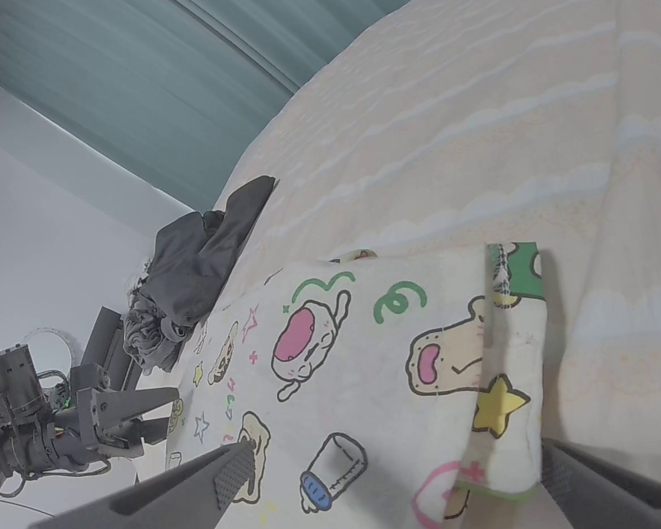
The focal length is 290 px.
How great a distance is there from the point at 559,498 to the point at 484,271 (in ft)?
0.250

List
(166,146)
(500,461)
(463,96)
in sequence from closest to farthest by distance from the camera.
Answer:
1. (500,461)
2. (463,96)
3. (166,146)

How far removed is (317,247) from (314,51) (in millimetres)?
1539

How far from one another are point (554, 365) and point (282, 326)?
0.119 m

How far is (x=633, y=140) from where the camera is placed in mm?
83

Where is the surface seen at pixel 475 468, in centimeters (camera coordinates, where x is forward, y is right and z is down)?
(6.8, 4.2, 6.1)

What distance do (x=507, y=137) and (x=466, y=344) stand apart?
138 millimetres

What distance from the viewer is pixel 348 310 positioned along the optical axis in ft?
0.388

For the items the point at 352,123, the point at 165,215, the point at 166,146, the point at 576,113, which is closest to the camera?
the point at 576,113

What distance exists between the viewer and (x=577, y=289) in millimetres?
83

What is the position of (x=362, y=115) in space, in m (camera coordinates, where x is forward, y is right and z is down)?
(0.366, 0.036, -0.196)

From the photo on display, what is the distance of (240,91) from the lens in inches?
64.32

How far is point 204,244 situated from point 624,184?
62.9 centimetres

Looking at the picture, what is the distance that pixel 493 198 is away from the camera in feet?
0.451

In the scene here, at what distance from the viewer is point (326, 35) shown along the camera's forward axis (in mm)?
1271

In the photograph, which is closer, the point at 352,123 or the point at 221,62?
the point at 352,123

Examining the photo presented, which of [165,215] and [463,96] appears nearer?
[463,96]

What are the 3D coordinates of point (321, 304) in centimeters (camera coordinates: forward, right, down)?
(12.9, -0.4, 1.7)

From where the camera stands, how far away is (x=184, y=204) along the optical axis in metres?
2.643

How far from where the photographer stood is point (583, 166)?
0.103 metres

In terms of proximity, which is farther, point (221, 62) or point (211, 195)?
point (211, 195)

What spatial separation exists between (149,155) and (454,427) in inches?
108.85

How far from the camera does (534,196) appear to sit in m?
0.119
